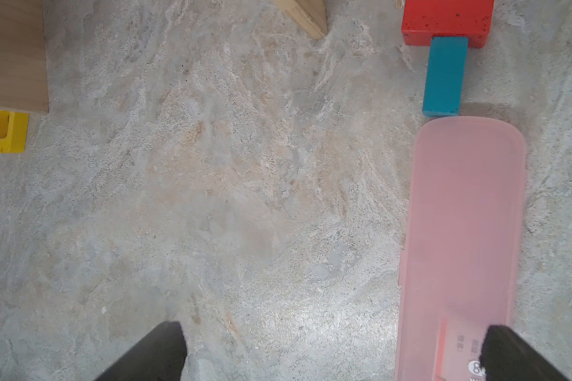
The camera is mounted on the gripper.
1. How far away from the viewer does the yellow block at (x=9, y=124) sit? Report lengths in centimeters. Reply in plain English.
It's about 43.0 centimeters away.
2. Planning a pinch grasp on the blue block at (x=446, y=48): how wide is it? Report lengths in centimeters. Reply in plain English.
2.5 centimeters wide.
